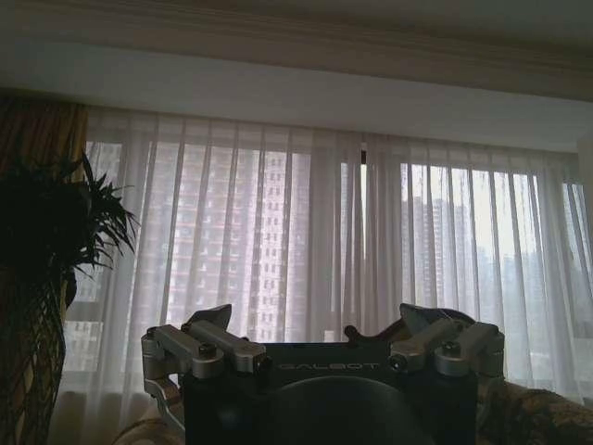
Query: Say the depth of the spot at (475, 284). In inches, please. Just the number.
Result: 102.4
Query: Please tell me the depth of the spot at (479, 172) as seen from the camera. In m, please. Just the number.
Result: 2.783
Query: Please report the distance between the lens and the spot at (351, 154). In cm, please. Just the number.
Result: 267.1
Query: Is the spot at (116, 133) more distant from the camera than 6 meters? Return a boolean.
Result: false
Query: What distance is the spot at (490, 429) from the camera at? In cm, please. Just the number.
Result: 148.6
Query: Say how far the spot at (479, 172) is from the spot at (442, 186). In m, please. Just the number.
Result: 0.330
